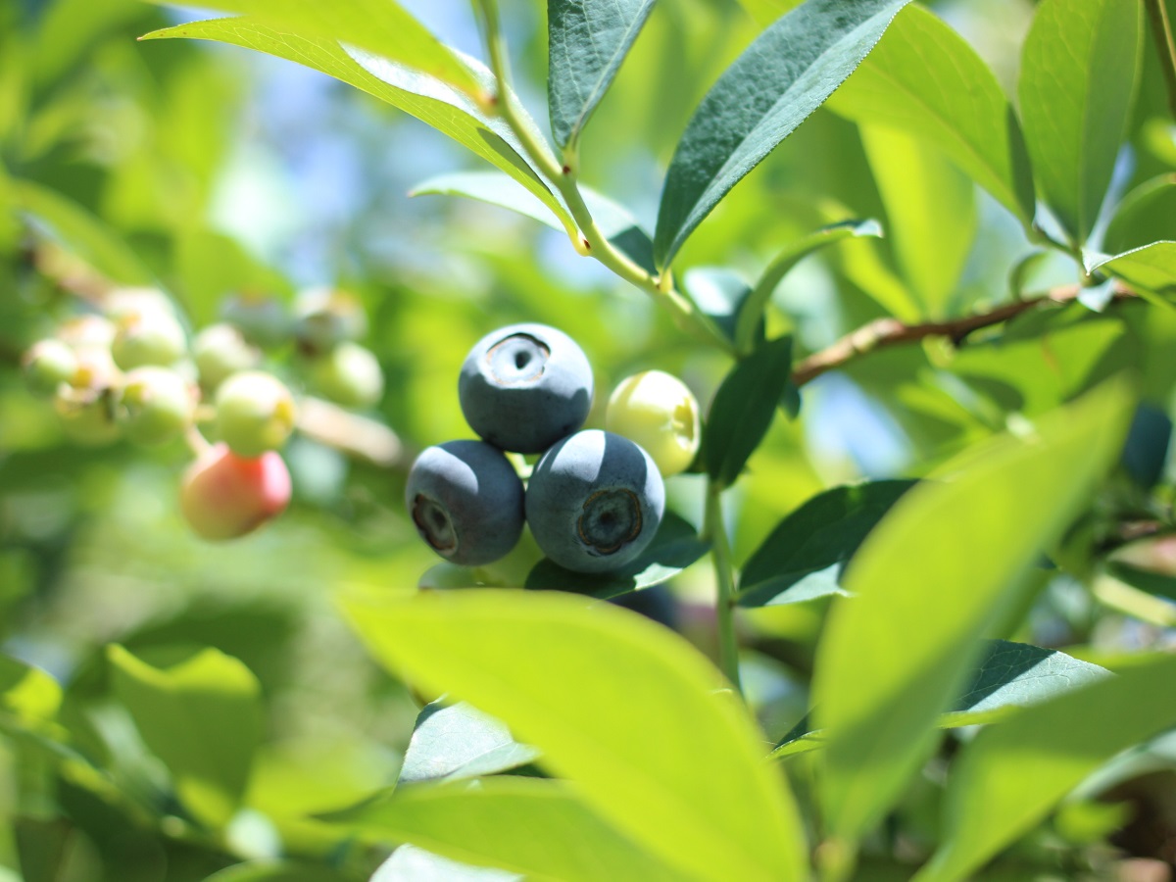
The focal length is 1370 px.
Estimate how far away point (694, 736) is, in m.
0.097
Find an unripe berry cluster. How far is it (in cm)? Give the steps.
Position in the image: (206, 390)
Endpoints: (25, 376), (375, 398)
Size in pixels = sqrt((375 - 25)**2 + (398 - 376)**2) = 351 px
Real size ~ 5.1 cm
Distance = focal length * real size / size in pixels = 1370 * 5.1 / 351 = 19.9 cm
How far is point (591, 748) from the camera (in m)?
0.097
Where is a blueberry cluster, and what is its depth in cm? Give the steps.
Position in the image: (566, 477)
Endpoints: (461, 367), (616, 566)
Size in pixels = sqrt((616 - 461)**2 + (566 - 367)**2) = 252 px
Real size ~ 2.7 cm
Distance = focal length * real size / size in pixels = 1370 * 2.7 / 252 = 14.7 cm
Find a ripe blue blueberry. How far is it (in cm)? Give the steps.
Position in the image: (595, 501)
Endpoints: (561, 565), (627, 439)
Size in pixels = sqrt((627 - 561)**2 + (565 - 439)**2) = 142 px
Real size ~ 1.5 cm
Distance = focal length * real size / size in pixels = 1370 * 1.5 / 142 = 14.5 cm
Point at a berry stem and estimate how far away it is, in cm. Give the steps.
Position in the image: (723, 584)
Endpoints: (711, 481), (740, 693)
Size in pixels = sqrt((740 - 711)**2 + (693 - 481)**2) = 214 px
Real size ~ 2.4 cm
Distance = focal length * real size / size in pixels = 1370 * 2.4 / 214 = 15.4 cm
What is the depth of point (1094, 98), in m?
0.153
